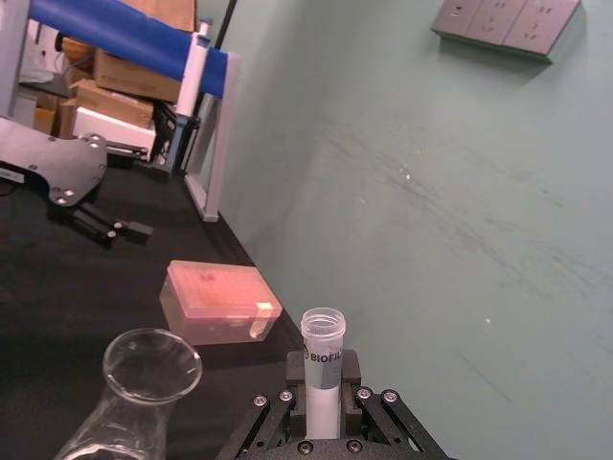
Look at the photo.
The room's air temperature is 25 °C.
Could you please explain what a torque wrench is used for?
A torque wrench is used to tighten a bolt or nut to a specific torque.
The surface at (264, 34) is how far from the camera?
Around 51.5 inches
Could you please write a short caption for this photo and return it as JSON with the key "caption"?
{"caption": "A robot gripper on a dark workbench beside a pale green wall"}
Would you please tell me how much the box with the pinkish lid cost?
Sorry, I can't tell its price from the photo.
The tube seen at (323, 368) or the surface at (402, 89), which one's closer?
The tube seen at (323, 368)
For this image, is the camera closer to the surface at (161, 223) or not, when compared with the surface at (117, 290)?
No
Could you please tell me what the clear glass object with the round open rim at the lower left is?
It is a glass flask, with a conical body.
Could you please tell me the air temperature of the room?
It is 25 °C.
